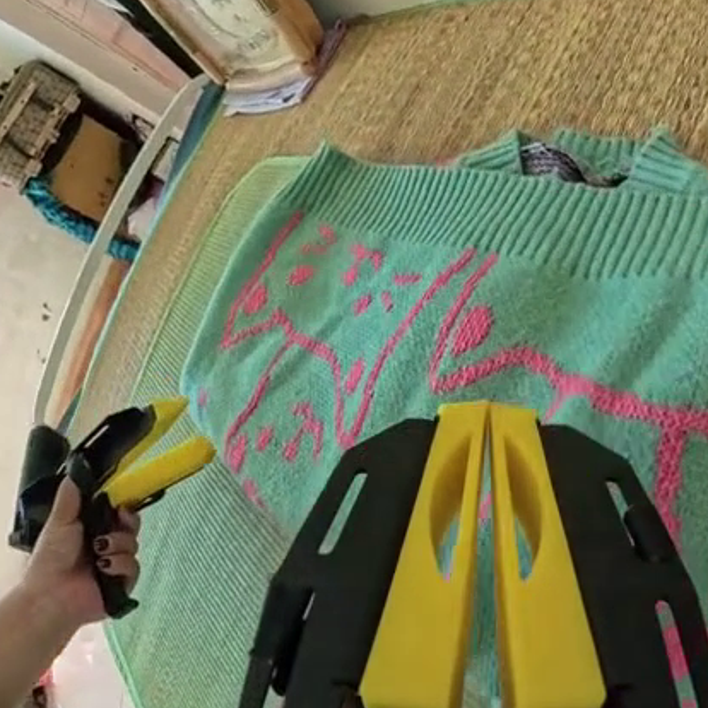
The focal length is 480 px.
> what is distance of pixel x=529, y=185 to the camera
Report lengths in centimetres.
Roughly 27.0 centimetres.
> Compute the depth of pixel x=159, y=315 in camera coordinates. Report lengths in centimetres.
Roughly 70.6 centimetres.
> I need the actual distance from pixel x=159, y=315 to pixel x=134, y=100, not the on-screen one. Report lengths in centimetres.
Roughly 136.4 centimetres.
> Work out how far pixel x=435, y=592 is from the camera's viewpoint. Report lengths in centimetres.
Roughly 6.8 centimetres.
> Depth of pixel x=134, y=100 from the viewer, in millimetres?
Roughly 1606 millimetres.
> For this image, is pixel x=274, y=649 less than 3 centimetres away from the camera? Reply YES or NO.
NO.
